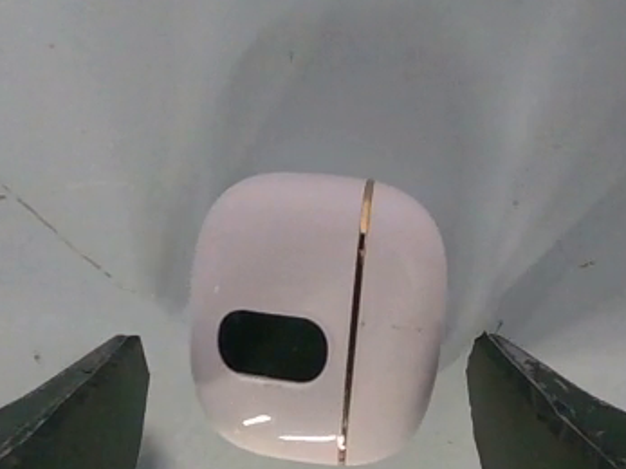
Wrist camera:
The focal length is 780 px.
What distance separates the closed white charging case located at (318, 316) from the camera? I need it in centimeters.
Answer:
12.7 cm
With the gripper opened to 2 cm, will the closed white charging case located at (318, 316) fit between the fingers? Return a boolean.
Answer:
false
